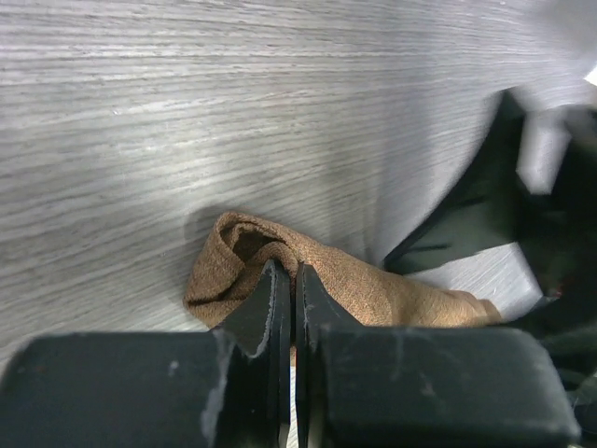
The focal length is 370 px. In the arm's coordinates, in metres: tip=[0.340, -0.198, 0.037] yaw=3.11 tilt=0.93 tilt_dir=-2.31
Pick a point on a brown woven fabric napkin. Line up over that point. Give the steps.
Brown woven fabric napkin: pixel (380, 298)
Going straight down, the gripper lands at: (254, 256)
Offset right in the image ≈ 0.053 m
Offset up in the image ≈ -0.025 m
Image right, in the arm's axes = (cos(yaw), sin(yaw)) = (cos(3.11), sin(3.11)) = (-1.000, 0.032)
Image up, in the arm's axes = (-sin(yaw), cos(yaw)) = (-0.032, -1.000)
Move = offset right · image right + offset up · image up = 0.053 · (-1.000, 0.032) + (-0.025) · (-0.032, -1.000) = (-0.052, 0.027) m
Target = tip + move = (0.340, -0.198) + (-0.052, 0.027) = (0.288, -0.171) m
Distance to move = √((-0.052)² + 0.027²) = 0.059 m
Lined up before the move (within 0.02 m)? 0.059 ≥ 0.02, so no
